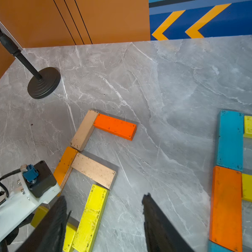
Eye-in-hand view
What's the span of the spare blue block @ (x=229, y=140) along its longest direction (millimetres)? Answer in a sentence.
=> Based on the photo, the length of the spare blue block @ (x=229, y=140) is estimated at 89 mm.
